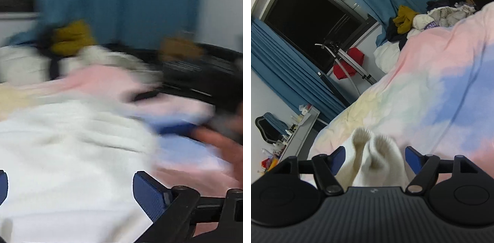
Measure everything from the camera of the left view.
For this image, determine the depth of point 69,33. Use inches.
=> Close to 56in.
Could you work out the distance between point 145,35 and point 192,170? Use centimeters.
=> 168cm
